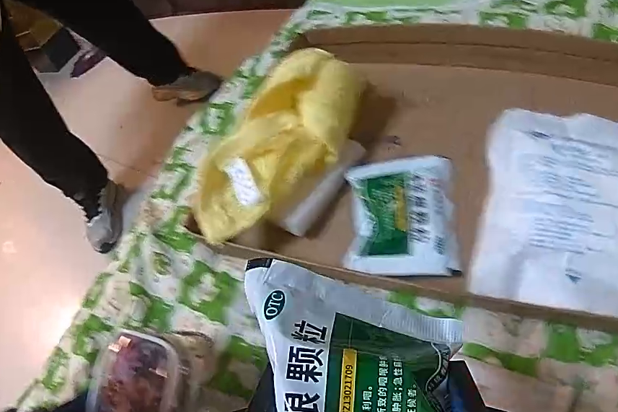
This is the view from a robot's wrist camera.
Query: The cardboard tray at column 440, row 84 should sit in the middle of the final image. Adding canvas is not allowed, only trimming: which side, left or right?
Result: left
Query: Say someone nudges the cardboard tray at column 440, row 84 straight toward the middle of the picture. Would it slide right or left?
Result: left
